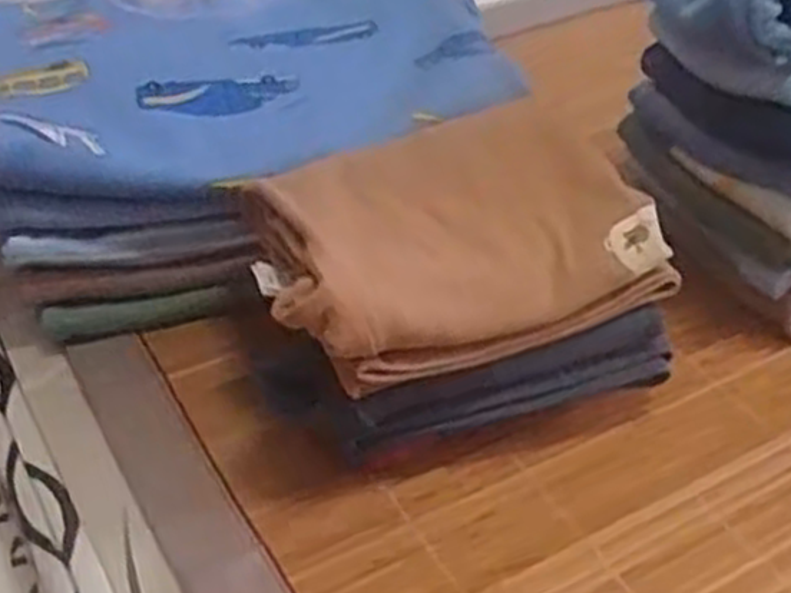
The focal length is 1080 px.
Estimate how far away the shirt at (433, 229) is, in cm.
60.6
